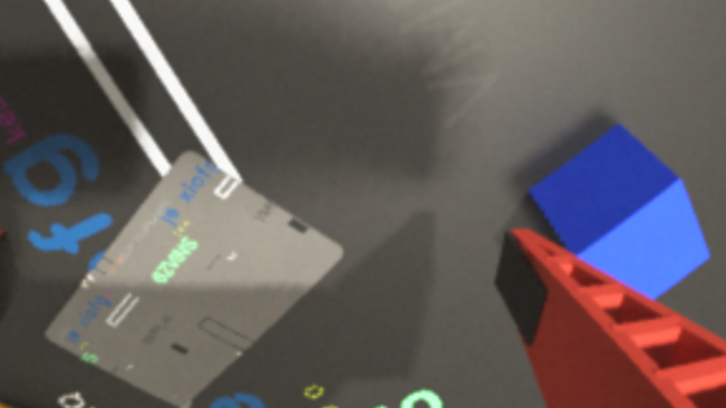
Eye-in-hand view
Q1. Camera distance of the card at (x=192, y=283)? No need to be exact.
A1. ~177 mm

Q2. The point at (x=288, y=13) or the point at (x=349, y=157), which one's closer?
A2. the point at (x=288, y=13)

Q3. Which of the block at (x=623, y=212) and the point at (x=505, y=212) is at the greater distance from the camera?
A3. the point at (x=505, y=212)

Q4. which one is more distant the point at (x=359, y=283) or the point at (x=76, y=46)
A4. the point at (x=359, y=283)

Q5. What depth does the camera see the point at (x=263, y=348) at? No need to be exact.
A5. ~195 mm

Q6. Estimate depth: the point at (x=253, y=293). No need to be exact.
A6. ~181 mm

Q7. Say how far the point at (x=505, y=212) is from the block at (x=623, y=212). No need to be exact.
A7. ~39 mm

Q8. In the actual world, the card at (x=192, y=283) is how far from the point at (x=288, y=13)? No need to be exact.
A8. ~83 mm

